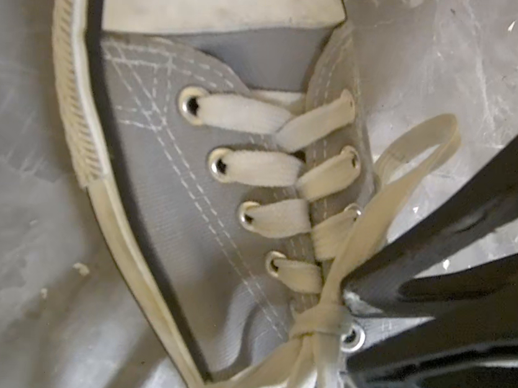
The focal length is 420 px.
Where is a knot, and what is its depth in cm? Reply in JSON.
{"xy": [323, 321], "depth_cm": 11.5}
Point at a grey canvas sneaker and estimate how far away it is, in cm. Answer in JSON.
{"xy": [207, 75], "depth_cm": 10.6}
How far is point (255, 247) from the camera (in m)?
0.12
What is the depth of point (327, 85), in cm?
12.0
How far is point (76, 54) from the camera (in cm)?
9.9
